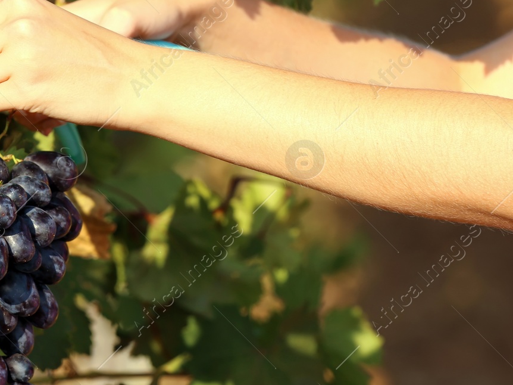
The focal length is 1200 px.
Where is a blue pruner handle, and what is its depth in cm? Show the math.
Pixel: (70, 128)
Endpoints: (65, 149), (168, 42)
Size in pixels = sqrt((168 - 65)^2 + (149 - 42)^2) = 149 px
True size: about 11.9 cm
Depth = focal length * true size / size in pixels = 1200 * 11.9 / 149 = 95.8 cm
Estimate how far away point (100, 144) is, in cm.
116.2
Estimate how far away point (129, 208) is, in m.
1.25
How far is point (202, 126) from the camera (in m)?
0.77
